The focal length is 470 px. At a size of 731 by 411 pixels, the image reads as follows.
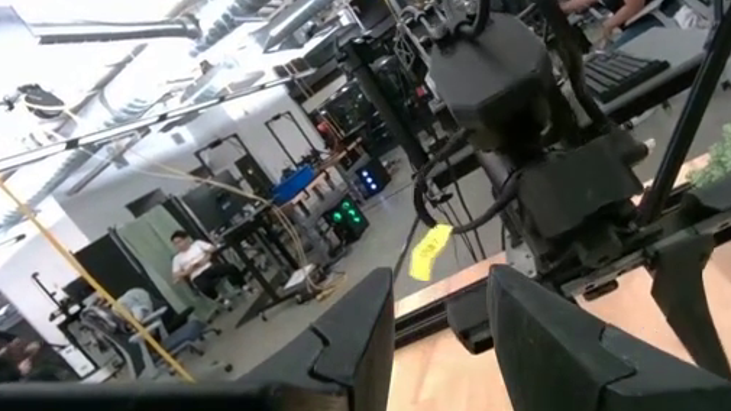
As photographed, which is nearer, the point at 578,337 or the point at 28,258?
the point at 578,337

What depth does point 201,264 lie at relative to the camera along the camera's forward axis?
475.8 centimetres

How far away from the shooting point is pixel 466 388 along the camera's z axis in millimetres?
607

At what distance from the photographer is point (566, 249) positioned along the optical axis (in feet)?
0.824

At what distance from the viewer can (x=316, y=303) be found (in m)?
4.034

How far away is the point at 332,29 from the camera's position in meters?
5.470

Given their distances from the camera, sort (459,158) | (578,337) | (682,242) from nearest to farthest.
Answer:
(578,337) < (682,242) < (459,158)

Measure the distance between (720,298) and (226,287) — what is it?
498.4cm

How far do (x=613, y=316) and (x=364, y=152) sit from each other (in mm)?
5168

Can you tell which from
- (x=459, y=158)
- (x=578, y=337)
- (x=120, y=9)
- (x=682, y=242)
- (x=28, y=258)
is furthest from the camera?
(x=28, y=258)

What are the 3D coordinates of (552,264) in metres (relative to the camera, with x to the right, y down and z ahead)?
(0.105, 0.033, 0.258)

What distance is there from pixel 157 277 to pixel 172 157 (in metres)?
1.386

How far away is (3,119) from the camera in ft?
13.632

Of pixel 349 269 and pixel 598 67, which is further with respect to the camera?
pixel 349 269

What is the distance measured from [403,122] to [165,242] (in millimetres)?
4275

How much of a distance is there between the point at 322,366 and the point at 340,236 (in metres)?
4.999

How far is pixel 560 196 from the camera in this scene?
223 mm

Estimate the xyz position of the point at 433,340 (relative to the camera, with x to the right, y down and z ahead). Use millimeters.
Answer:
(112, 221, 765)

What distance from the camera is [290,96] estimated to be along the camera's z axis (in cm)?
551.9

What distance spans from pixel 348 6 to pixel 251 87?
56.80 inches

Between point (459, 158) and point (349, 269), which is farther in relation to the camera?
point (349, 269)

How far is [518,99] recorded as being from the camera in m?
0.241

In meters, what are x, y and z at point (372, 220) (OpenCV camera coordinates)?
(0.090, 0.168, 5.295)
